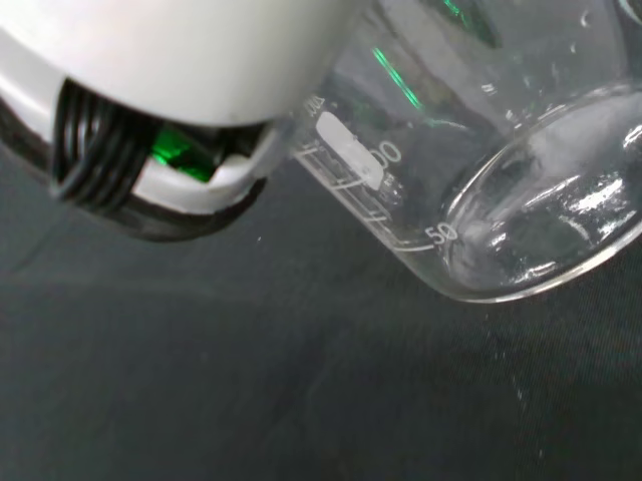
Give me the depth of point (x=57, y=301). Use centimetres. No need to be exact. 32cm
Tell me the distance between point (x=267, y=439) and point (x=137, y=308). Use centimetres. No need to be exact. 11cm
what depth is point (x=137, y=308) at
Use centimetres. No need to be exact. 28cm
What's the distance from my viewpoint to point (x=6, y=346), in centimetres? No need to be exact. 31cm
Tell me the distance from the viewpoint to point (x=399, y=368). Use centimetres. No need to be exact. 19cm
